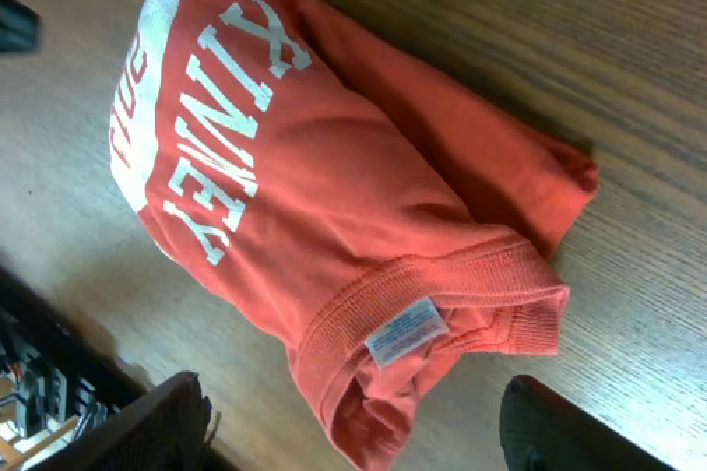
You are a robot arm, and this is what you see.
Against the small white label, is the garment at 336,185 down or up in the picture? Answer: up
in the photo, which way should the gripper shift sideways to get in line with the small white label? Answer: right
